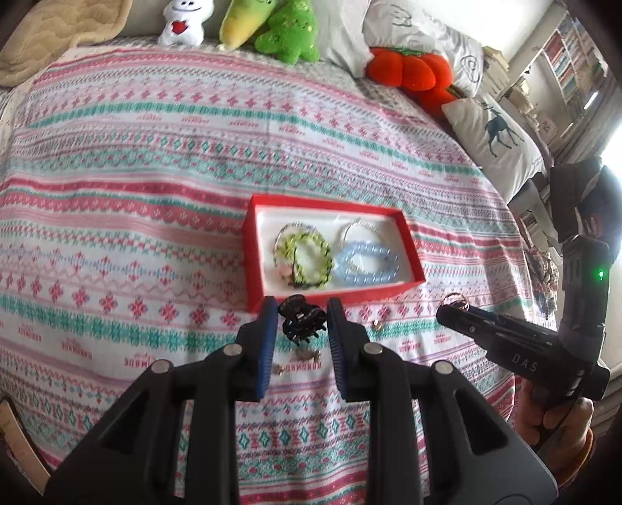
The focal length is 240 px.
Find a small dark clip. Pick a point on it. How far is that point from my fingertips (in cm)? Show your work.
Where the fingertips would meet: pixel (300, 307), depth ≈ 13.1 cm
Small dark clip: pixel (305, 319), depth ≈ 11.9 cm
Forward = object depth - fingertip depth = 11.9 - 13.1 = -1.2 cm
Right of the fingertips ≈ 0.3 cm
Down from the fingertips ≈ 0.4 cm
Total distance = sqrt(forward^2 + right^2 + down^2) = sqrt((-1.2)^2 + 0.3^2 + 0.4^2) = 1.3 cm
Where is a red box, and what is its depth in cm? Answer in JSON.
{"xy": [255, 288], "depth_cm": 18.8}
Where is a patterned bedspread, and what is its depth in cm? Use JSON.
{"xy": [139, 156], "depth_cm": 20.8}
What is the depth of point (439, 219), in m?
0.392
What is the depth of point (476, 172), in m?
0.416
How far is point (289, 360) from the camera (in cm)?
20.2
